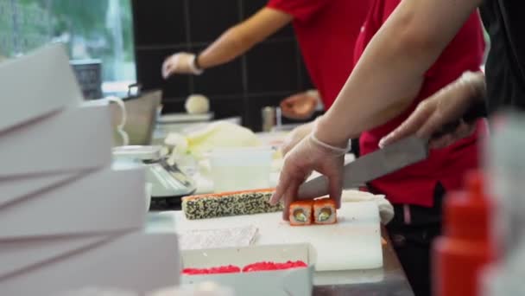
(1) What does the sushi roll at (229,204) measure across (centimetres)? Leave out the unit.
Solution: 3.4
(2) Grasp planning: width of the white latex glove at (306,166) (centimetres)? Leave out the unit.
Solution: 10.3
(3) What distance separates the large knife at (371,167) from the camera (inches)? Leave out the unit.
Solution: 72.3
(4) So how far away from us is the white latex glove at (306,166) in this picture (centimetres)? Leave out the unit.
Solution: 183.0
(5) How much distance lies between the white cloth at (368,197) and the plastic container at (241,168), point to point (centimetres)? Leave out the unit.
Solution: 28.5
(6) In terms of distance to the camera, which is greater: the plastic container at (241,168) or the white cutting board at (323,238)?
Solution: plastic container
